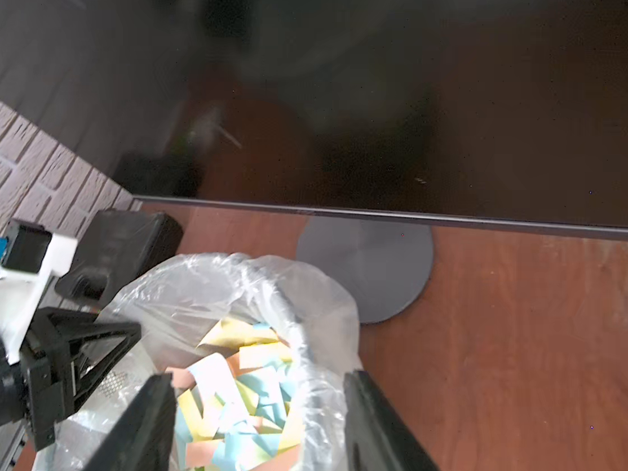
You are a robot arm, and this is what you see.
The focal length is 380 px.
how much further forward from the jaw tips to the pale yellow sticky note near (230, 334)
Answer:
21.9 cm in the pointing direction.
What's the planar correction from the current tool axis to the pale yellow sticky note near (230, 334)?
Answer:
It's 3.3 cm left and 21.7 cm down in the gripper's frame.
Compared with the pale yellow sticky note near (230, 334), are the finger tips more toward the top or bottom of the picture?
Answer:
The finger tips are nearer the bottom of the picture than the pale yellow sticky note near (230, 334).
